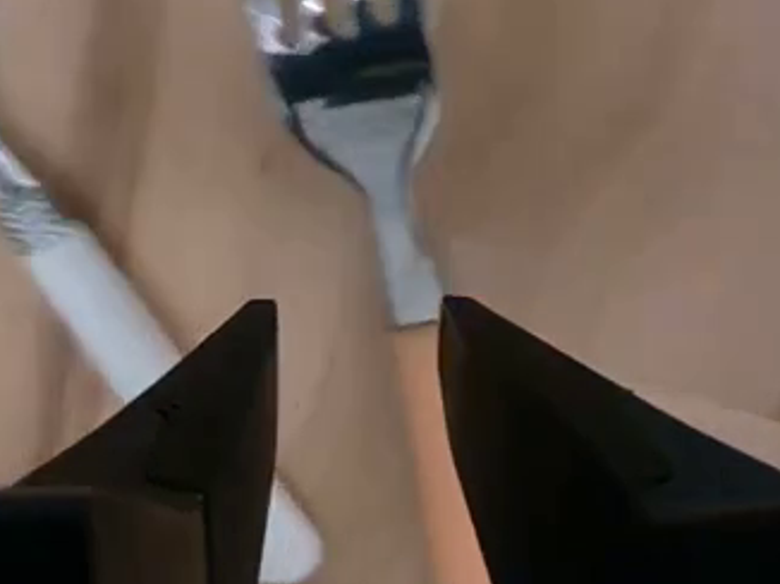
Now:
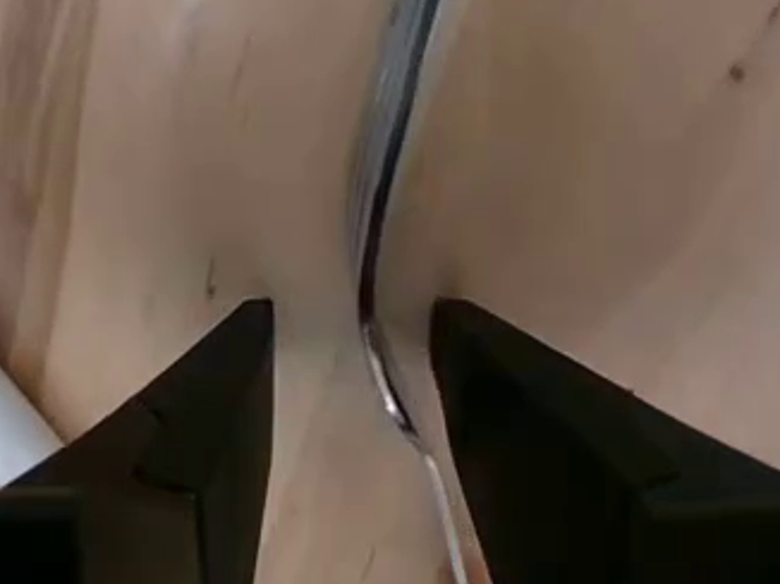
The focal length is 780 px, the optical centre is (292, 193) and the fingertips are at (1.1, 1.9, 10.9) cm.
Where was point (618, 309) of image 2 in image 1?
[599, 183]
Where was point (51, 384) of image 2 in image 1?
[134, 248]
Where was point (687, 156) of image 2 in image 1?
[658, 39]
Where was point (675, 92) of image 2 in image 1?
out of view
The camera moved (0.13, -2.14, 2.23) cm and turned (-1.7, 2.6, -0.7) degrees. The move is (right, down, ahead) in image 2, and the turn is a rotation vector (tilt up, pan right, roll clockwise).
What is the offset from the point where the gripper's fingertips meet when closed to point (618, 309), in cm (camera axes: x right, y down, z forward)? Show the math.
In image 1: (599, 183)
Lens distortion: small
Without the rotation = (599, 183) rotated by (1.7, -2.6, 0.7) degrees = (559, 164)
Parallax in y = 164 - 309 = -145 px
Pixels from centre = 164 - 193 = -29 px
Depth = (focal length * move down - pixels from centre * move ahead) / parallax = (780 * (-2.14) - (-29) * 2.23) / (-145) = (-1669.2 - (-64.67)) / (-145) = -1604.53 / (-145) = 11.1 cm
Right of the camera = (x - centre x) * depth / focal length = (618 - 292) * 11.1 / 780 = 4.6 cm
Down from the camera = (y - centre y) * depth / focal length = (309 - 193) * 11.1 / 780 = 1.7 cm
From the fingertips = (right, down, depth) - fingertips = (4.6, 1.7, 11.1) - (1.1, 1.9, 10.9) = (3.5, -0.2, 0.2) cm
If I closed now, would that point be between the fingertips? maybe
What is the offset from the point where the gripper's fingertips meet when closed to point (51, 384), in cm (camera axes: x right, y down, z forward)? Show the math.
In image 1: (134, 248)
Lens distortion: small
Without the rotation = (134, 248) rotated by (1.7, -2.6, 0.7) degrees = (97, 223)
Parallax in y = 223 - 384 = -161 px
Pixels from centre = 223 - 193 = 30 px
Depth = (focal length * move down - pixels from centre * move ahead) / parallax = (780 * (-2.14) - 30 * 2.23) / (-161) = (-1669.2 - 66.9) / (-161) = -1736.1 / (-161) = 10.8 cm
Right of the camera = (x - centre x) * depth / focal length = (51 - 292) * 10.8 / 780 = -3.3 cm
Down from the camera = (y - centre y) * depth / focal length = (384 - 193) * 10.8 / 780 = 2.6 cm
From the fingertips = (right, down, depth) - fingertips = (-3.3, 2.6, 10.8) - (1.1, 1.9, 10.9) = (-4.4, 0.7, -0.1) cm
If I closed now, would that point be between the fingertips? maybe
